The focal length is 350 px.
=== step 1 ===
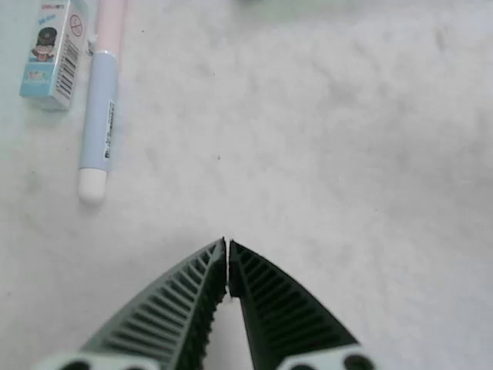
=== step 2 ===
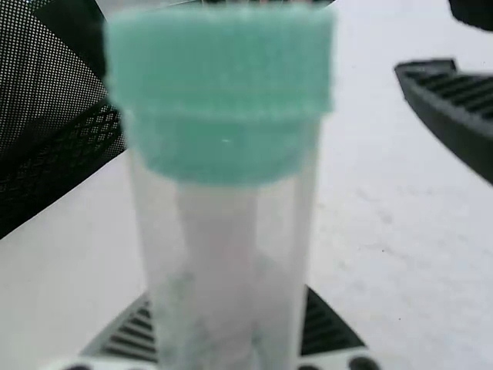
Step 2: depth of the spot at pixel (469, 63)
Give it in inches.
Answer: 12
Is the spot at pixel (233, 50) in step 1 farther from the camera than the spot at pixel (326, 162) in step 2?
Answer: No
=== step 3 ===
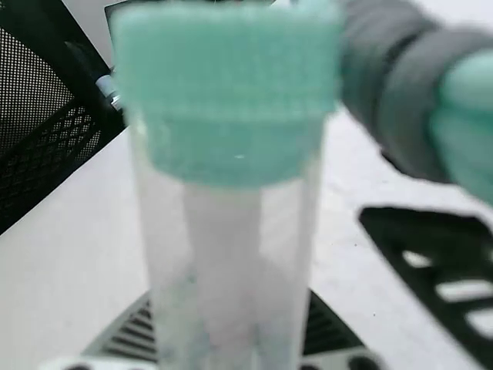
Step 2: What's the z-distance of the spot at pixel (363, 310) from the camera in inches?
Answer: 8
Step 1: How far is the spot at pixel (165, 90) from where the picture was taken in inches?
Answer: 8
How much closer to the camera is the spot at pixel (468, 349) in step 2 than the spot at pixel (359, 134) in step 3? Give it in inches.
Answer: 3
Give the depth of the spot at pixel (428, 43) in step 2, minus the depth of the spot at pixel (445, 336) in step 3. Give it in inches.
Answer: 6
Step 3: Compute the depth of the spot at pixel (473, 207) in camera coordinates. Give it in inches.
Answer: 8
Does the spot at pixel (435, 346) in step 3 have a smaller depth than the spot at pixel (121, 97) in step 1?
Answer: Yes
